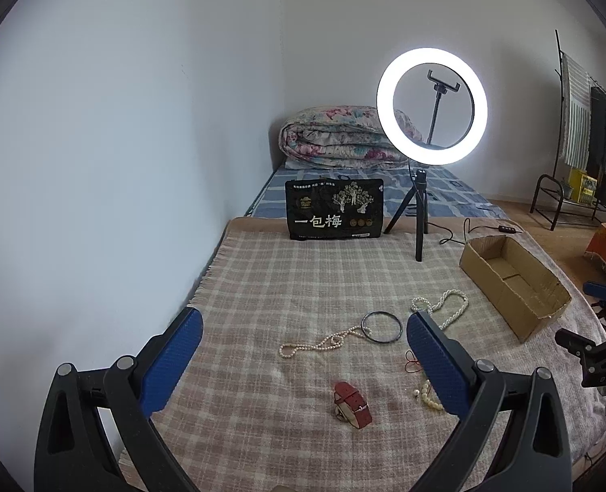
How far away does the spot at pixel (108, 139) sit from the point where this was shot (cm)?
Approximately 22.5 centimeters.
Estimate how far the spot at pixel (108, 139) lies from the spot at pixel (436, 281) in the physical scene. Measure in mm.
Approximately 608 millimeters.
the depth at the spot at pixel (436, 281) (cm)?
Approximately 45.2 centimeters.
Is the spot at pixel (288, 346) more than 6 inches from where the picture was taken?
Yep.
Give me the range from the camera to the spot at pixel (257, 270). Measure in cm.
Approximately 51.0 centimeters.
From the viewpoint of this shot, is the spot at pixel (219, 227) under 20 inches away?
Nope.
